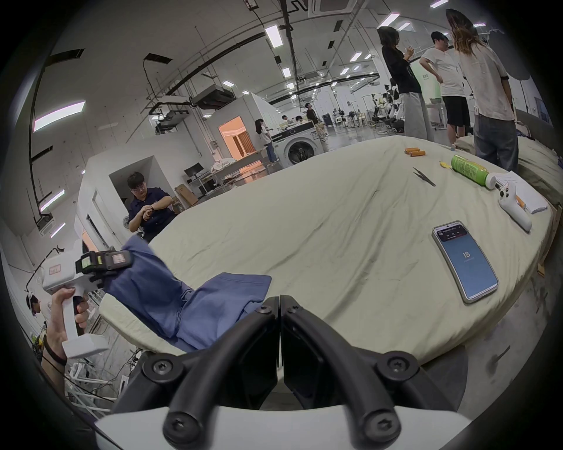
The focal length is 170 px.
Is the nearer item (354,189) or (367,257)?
(367,257)

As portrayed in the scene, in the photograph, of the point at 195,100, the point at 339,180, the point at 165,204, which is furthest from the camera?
the point at 195,100

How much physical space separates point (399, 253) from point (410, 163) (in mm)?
457

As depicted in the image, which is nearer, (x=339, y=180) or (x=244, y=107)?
(x=339, y=180)

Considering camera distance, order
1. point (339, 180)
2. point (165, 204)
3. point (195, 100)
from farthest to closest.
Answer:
point (195, 100) → point (165, 204) → point (339, 180)

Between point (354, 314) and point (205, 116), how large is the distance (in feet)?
26.90

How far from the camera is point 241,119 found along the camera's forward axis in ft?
19.47

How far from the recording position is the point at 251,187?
1052 millimetres

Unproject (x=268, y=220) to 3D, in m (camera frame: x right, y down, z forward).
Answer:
(-0.043, -0.017, 0.536)

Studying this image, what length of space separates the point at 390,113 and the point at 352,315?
6039mm

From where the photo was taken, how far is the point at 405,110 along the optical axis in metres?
1.09

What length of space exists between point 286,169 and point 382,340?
3.488 feet

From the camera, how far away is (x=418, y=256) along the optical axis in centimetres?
20.8

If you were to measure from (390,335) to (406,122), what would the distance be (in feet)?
6.31

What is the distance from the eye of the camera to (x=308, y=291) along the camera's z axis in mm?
259

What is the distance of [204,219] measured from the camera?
0.88 m

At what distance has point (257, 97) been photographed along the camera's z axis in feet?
18.82

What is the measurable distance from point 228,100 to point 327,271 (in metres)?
7.51

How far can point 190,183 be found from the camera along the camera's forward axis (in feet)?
18.43

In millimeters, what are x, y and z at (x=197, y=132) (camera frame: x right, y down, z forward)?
(-3477, -3858, 5646)

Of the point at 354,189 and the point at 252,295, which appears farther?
the point at 354,189

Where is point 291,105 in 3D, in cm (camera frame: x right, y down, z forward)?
(45.9, -581.3, 671.7)

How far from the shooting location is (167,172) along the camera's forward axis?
4.81 m
